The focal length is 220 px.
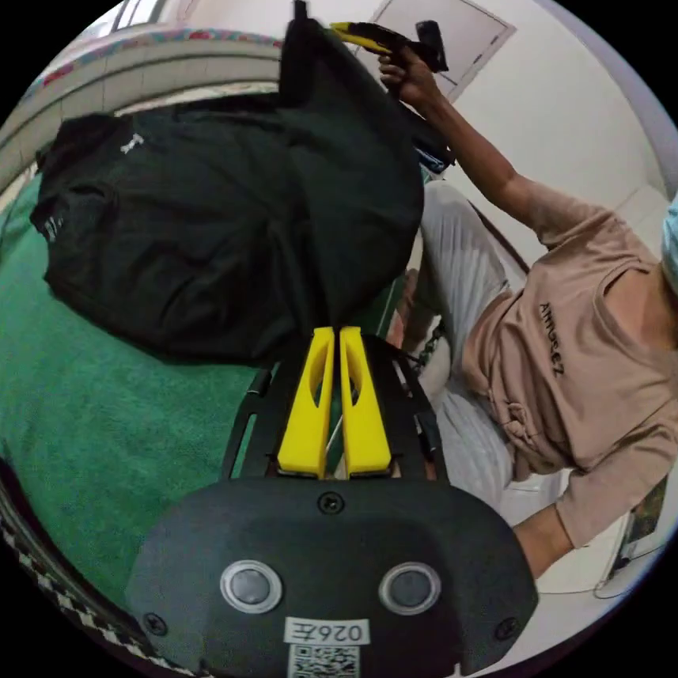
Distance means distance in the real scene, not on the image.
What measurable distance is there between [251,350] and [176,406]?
8.9 cm

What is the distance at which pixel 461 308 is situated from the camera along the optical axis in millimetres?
535

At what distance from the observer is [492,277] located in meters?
0.473

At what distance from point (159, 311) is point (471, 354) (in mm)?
556

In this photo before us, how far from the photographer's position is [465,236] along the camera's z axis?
48.8 cm

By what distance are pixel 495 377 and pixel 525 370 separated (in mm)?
71

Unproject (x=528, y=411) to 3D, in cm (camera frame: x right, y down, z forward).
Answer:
(35.1, 13.7, 31.0)

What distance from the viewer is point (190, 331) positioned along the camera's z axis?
0.181m

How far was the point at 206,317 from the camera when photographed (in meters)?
0.185

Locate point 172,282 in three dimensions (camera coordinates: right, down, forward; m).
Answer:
(-0.167, -0.055, 0.181)

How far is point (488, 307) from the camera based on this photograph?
1.497ft

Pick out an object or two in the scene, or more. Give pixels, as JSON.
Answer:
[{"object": "green bed cover", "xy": [90, 421]}, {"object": "black t-shirt", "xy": [192, 207]}]

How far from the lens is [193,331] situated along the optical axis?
182mm

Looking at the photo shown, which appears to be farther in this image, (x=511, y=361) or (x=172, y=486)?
(x=511, y=361)

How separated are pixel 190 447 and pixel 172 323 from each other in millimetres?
113

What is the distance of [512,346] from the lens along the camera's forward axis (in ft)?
1.140

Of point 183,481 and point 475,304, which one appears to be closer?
point 183,481

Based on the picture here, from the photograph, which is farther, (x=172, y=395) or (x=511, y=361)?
(x=511, y=361)
